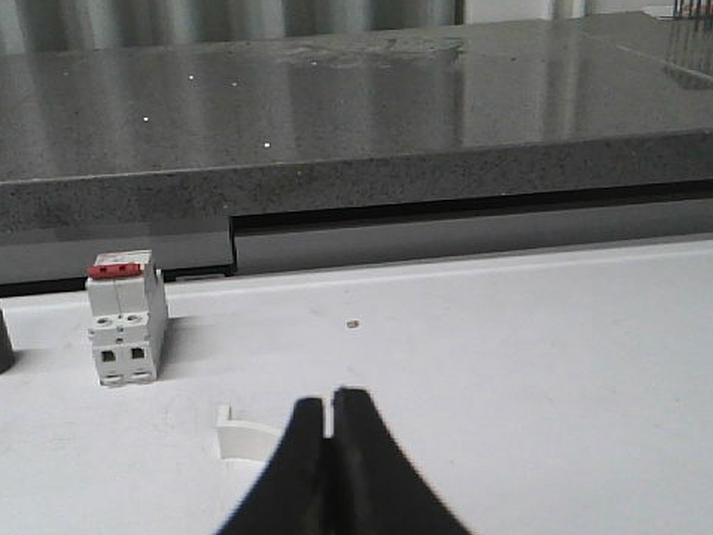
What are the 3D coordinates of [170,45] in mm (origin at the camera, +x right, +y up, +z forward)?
(-264, 314, 1026)

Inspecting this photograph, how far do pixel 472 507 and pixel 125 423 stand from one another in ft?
0.666

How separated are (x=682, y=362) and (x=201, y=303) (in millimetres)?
332

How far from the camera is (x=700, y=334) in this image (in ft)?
1.620

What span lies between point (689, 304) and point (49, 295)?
478 mm

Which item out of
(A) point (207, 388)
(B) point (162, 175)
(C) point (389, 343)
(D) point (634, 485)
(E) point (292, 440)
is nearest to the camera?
(E) point (292, 440)

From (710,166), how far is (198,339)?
0.415 metres

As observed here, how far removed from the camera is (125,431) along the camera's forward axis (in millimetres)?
422

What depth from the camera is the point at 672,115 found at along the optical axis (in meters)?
0.617

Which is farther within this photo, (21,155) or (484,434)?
(21,155)

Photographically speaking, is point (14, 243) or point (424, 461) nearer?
point (424, 461)

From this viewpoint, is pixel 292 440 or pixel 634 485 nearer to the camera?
pixel 292 440

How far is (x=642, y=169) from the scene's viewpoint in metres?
0.581

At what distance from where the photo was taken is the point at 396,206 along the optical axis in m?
0.601

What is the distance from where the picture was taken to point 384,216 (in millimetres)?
597

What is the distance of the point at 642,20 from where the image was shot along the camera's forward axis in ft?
3.442

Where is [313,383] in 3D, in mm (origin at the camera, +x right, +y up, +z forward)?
(-27, -72, 459)

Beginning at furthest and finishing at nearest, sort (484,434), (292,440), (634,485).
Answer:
1. (484,434)
2. (634,485)
3. (292,440)

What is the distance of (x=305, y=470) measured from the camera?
0.089 m

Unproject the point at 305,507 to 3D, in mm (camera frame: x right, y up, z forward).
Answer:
(-6, -26, 82)

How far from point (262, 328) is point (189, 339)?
0.051 metres

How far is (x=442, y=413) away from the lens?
0.428 m

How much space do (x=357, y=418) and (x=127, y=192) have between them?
1.538ft
